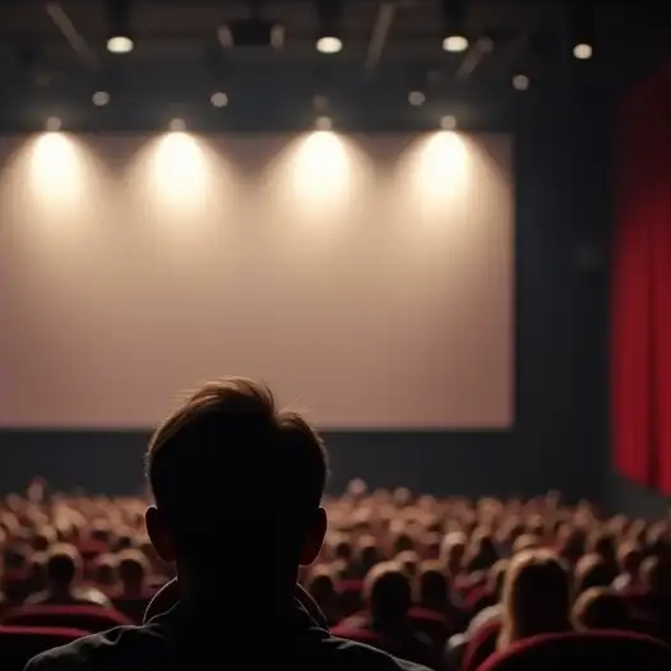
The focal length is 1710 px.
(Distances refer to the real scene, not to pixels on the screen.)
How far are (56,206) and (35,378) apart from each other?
7.25 feet

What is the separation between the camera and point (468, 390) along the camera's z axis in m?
21.8

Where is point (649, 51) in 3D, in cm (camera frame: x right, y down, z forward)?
(342, -309, 1914)

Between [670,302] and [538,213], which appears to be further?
[538,213]

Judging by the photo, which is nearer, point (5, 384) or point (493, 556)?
point (493, 556)

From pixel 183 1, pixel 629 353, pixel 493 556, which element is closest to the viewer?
pixel 493 556

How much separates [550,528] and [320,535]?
10.5 m

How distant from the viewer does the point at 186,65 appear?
21.6 m

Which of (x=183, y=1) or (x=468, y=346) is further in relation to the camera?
(x=468, y=346)

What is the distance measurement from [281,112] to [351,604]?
1507cm

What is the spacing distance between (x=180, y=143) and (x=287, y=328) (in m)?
2.67

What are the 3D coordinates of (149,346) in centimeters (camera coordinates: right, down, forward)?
(-233, 13, 2139)

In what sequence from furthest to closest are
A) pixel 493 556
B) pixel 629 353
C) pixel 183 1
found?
pixel 629 353 → pixel 183 1 → pixel 493 556

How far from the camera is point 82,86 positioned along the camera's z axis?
71.1 ft

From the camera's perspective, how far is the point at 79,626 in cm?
485

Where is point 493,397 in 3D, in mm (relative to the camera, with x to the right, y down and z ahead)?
(1999, 790, 21855)

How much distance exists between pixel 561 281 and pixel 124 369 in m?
5.89

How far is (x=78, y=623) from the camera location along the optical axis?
4.89m

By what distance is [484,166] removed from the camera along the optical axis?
70.9 ft

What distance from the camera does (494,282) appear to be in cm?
2164

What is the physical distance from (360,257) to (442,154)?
5.35 ft

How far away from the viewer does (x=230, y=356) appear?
2140 centimetres

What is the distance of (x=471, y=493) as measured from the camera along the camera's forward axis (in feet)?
73.7
